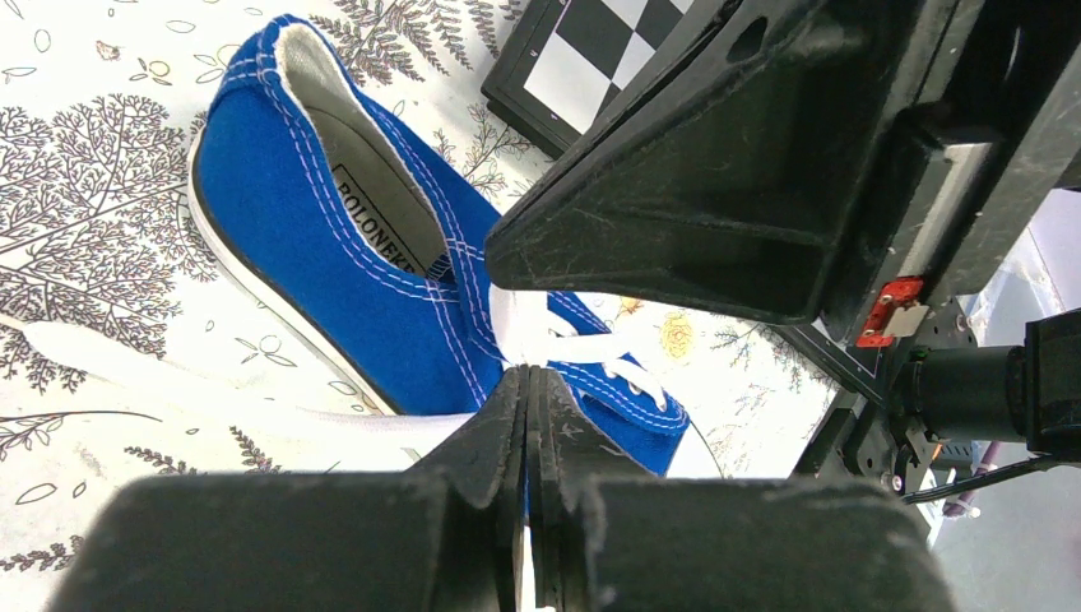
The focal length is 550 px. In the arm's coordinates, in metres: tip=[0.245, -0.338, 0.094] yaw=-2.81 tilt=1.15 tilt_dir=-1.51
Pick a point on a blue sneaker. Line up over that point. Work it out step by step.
Blue sneaker: pixel (343, 222)
Where the gripper would land: (431, 393)
Offset right in the picture ≈ -0.049 m
Offset up in the picture ≈ 0.042 m
Picture right, in the arm's axes = (cos(yaw), sin(yaw)) = (cos(-2.81), sin(-2.81)) = (-0.946, -0.326)
Picture up, in the arm's axes = (-sin(yaw), cos(yaw)) = (0.326, -0.946)
Move = offset right × picture right + offset up × picture up = -0.049 × (-0.946, -0.326) + 0.042 × (0.326, -0.946) = (0.060, -0.024) m
Goal = tip + move = (0.245, -0.338) + (0.060, -0.024) = (0.305, -0.362) m
Length of the move = √(0.060² + (-0.024)²) = 0.065 m
Lined up already (within 0.02 m)? 0.065 ≥ 0.02, so no
